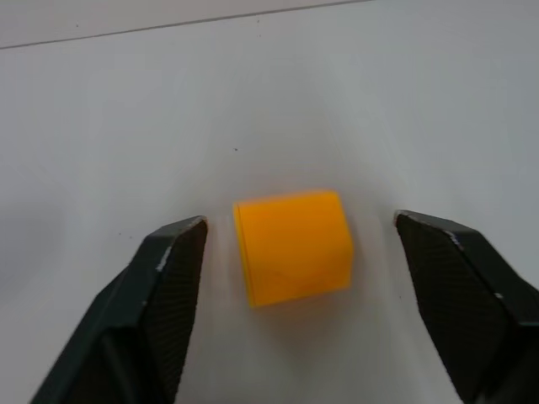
the yellow-orange block measured width ... 0.032m.
